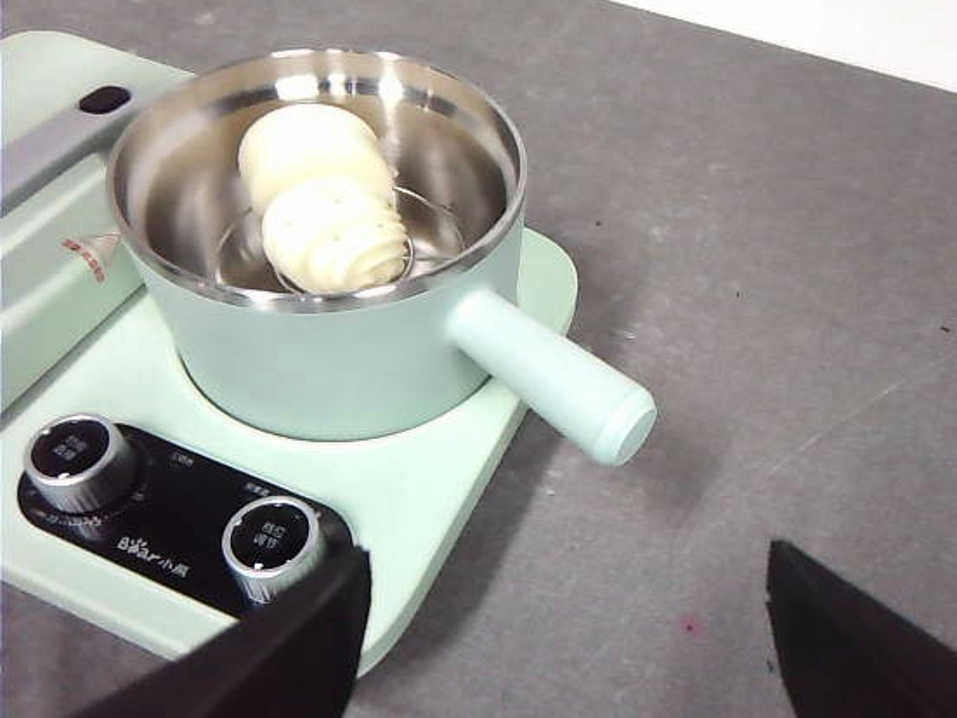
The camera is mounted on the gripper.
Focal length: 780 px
Prompt: How far ahead of your fingertips is the smooth bun at column 309, row 143, counting only the way the gripper faces? No need to be exact. Spell it out.
Response: Ten inches

Prompt: How far is the ridged bun at column 333, row 233 beyond where the jaws currently end, along the gripper axis? No need to be exact. Spell it out.
Response: Eight inches

Prompt: Sideways move to line up with the ridged bun at column 333, row 233, please. No need to be exact. Spell it out.
Response: Left by four inches

Prompt: Figure out whether the smooth bun at column 309, row 143 lies left or right of the hand.
Response: Left

Prompt: From the end effector's own viewpoint, up or down to point at the ridged bun at column 333, row 233?
Response: Up

